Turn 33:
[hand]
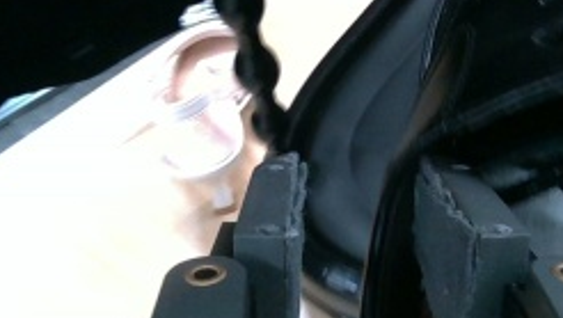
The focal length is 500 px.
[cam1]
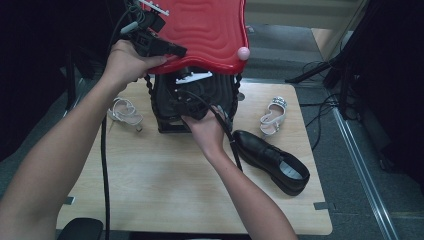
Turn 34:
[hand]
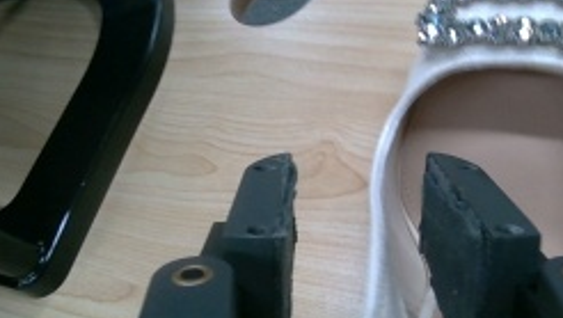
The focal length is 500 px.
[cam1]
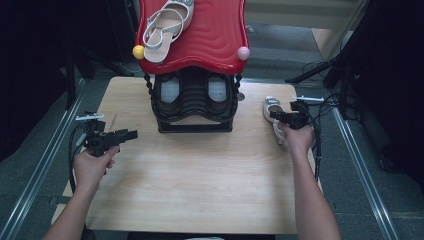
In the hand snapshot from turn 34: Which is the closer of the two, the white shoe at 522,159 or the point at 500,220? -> It's the point at 500,220.
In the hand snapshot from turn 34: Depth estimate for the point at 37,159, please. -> The point at 37,159 sits about 242 mm away.
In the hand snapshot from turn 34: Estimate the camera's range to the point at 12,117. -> Somewhere near 287 mm.
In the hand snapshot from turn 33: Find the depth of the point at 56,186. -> I'd say 380 mm.
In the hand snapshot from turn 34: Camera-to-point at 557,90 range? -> Roughly 157 mm.
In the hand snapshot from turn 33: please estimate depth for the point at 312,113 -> I'd say 221 mm.
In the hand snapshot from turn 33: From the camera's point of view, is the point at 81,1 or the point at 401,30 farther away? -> The point at 81,1, by depth.
